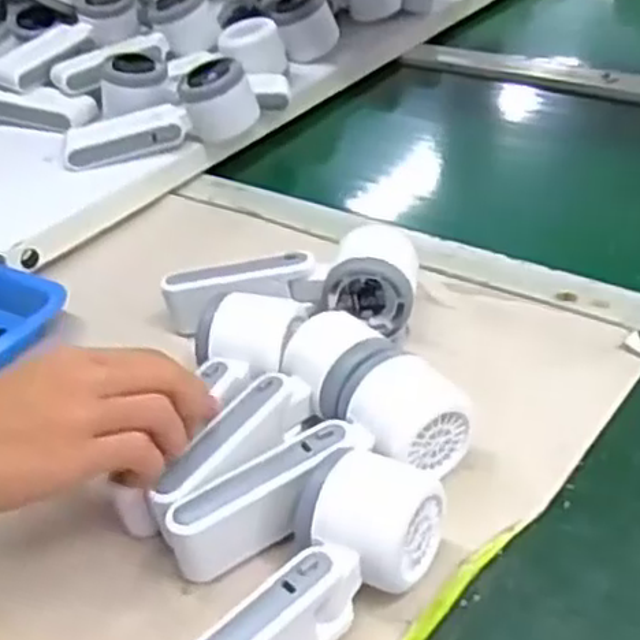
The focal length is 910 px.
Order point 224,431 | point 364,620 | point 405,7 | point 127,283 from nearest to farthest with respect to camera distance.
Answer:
point 364,620
point 224,431
point 127,283
point 405,7

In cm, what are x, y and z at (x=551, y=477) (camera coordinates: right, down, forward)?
(12.3, 8.4, 48.1)

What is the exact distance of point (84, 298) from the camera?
680 mm

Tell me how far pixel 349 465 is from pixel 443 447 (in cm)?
7.2

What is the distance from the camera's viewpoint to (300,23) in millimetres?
922

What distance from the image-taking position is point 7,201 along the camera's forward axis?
738mm

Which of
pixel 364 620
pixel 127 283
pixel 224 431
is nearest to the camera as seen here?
pixel 364 620

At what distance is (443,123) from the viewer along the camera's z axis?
40.66 inches

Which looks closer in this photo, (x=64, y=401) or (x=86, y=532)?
(x=64, y=401)

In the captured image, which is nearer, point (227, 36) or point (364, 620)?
point (364, 620)

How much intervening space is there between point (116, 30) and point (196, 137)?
0.22 meters

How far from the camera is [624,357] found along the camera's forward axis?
549mm

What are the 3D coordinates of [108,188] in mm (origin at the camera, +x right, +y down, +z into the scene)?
(-176, -110, 768)

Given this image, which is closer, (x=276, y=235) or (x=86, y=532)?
(x=86, y=532)

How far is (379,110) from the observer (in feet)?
3.22

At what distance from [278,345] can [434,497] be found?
157 millimetres

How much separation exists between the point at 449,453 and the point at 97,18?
65.5 cm

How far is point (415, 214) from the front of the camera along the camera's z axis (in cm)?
101.9

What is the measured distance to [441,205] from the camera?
3.376ft

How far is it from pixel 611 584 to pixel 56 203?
0.51 metres

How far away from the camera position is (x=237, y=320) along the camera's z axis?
21.59 inches

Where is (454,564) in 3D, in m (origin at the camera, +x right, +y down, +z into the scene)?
(0.065, 0.119, 0.440)

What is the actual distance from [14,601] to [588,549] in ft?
0.95
